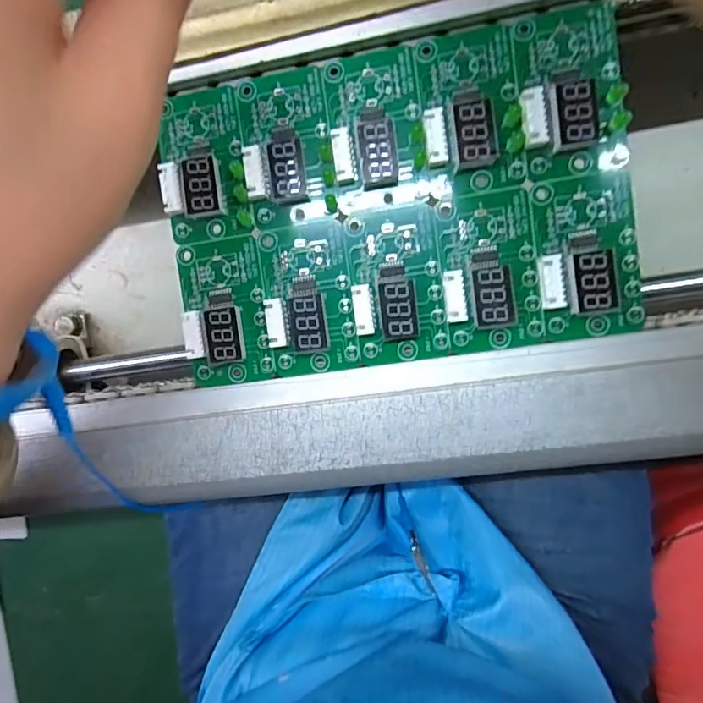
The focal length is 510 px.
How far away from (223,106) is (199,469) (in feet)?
0.50

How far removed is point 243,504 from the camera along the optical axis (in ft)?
1.26

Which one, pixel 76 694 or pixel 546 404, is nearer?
pixel 546 404

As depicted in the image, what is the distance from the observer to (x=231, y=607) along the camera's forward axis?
0.38 meters

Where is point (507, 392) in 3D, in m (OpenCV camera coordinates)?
(0.059, 0.016, 0.202)

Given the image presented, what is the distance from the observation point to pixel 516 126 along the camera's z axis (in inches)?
8.22

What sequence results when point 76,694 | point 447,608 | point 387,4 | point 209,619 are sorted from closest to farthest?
1. point 387,4
2. point 447,608
3. point 209,619
4. point 76,694

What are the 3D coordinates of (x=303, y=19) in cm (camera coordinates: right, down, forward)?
(-1.9, -12.8, 19.9)

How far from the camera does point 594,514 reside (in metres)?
0.38

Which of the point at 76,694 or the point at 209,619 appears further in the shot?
the point at 76,694

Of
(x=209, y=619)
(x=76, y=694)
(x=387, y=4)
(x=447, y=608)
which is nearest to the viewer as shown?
(x=387, y=4)

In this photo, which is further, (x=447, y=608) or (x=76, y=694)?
(x=76, y=694)

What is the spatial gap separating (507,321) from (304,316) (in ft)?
0.26

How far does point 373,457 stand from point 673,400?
0.11 m

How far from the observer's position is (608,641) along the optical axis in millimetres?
368

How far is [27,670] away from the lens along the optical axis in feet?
3.57

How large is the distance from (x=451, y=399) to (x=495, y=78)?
126mm

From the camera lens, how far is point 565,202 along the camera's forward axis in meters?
0.21

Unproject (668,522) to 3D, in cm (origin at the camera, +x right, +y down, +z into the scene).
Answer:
(33.2, 18.2, 57.0)

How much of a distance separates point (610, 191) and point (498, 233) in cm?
4.3

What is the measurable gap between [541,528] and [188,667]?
30.7cm

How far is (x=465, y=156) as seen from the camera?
8.01 inches

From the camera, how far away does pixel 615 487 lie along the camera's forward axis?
380mm
